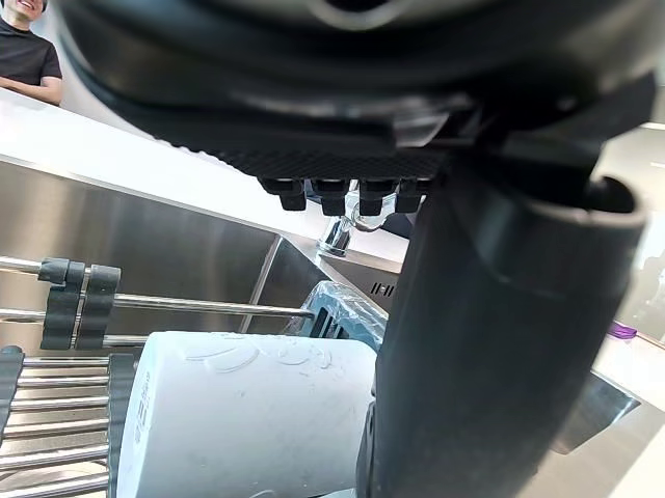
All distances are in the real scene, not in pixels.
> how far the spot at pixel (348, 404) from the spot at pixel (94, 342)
Somewhere around 17 centimetres.
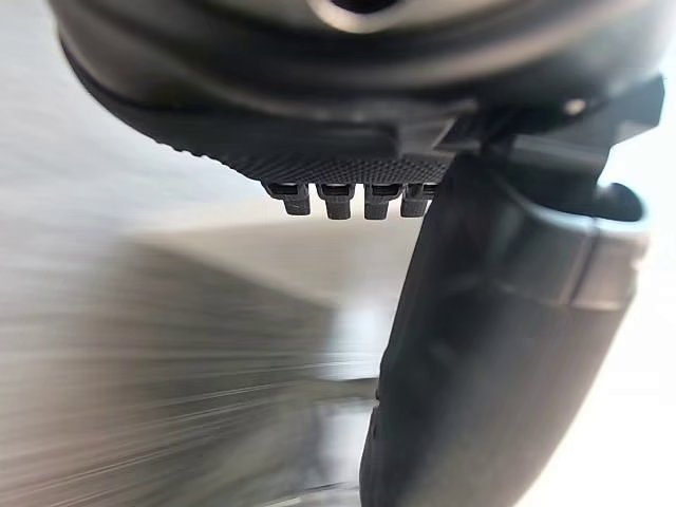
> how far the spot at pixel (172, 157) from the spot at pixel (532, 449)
Somewhere around 94 centimetres.
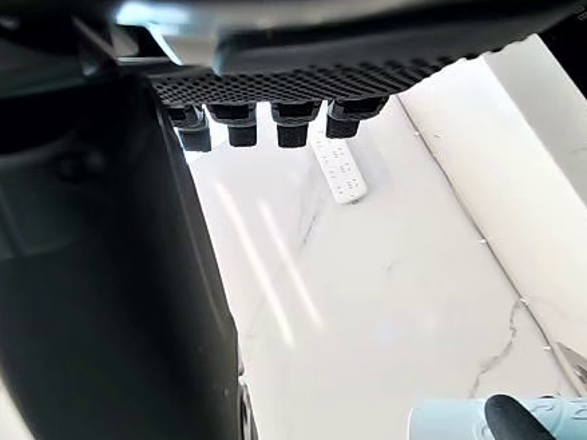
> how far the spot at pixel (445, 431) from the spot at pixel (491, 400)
Somewhere around 2 centimetres.
